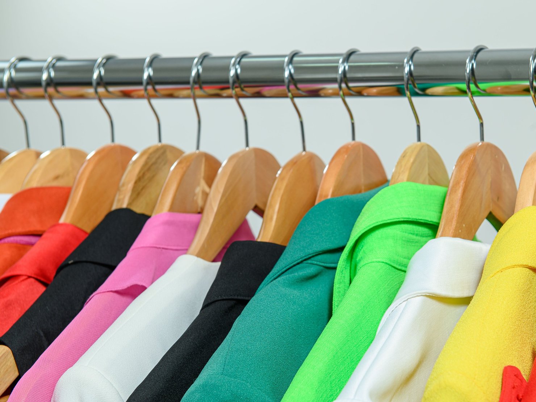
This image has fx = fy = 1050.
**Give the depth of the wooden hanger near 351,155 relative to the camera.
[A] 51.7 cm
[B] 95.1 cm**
[B] 95.1 cm

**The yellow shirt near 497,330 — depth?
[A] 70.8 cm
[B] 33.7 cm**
[A] 70.8 cm

